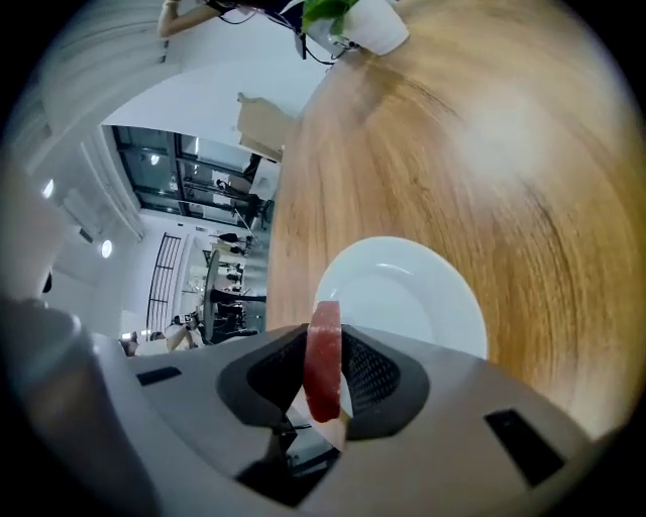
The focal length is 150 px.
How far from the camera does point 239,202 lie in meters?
3.205

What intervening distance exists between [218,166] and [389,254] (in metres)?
4.320

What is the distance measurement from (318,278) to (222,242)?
4.903 m

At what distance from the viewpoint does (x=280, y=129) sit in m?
2.132

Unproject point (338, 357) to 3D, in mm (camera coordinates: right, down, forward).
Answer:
(8, 61, 77)

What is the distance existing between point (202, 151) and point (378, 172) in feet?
13.737

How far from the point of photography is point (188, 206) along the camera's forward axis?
3.463m

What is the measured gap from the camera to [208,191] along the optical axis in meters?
3.264

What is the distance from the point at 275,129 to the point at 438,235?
3.053m

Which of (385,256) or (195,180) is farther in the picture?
(195,180)

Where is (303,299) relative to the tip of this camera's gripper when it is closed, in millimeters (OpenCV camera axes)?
(-23, 13, 101)

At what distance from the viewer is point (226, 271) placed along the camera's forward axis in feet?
11.667

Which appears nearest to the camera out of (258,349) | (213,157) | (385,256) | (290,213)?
(258,349)

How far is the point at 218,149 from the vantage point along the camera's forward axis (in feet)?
8.268

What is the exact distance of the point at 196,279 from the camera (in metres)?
3.053

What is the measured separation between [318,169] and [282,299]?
246 mm

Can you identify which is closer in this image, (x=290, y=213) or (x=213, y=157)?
(x=290, y=213)

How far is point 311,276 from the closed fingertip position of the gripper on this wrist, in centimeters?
9.5

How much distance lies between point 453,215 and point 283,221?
1.103 feet

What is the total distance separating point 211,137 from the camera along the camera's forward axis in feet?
6.818

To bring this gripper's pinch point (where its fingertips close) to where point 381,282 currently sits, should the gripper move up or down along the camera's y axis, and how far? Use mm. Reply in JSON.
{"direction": "up", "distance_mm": 32}

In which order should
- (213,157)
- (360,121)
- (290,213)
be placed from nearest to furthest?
(360,121), (290,213), (213,157)

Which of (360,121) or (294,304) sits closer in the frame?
(360,121)

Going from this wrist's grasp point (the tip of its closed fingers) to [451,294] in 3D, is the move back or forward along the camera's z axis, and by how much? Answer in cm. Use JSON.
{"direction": "back", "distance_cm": 4.6}

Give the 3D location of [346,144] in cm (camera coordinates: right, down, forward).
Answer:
(3.0, -14.4, 17.8)

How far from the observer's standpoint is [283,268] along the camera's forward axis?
301mm

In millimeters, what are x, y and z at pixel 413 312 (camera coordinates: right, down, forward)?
(53, 36, 80)
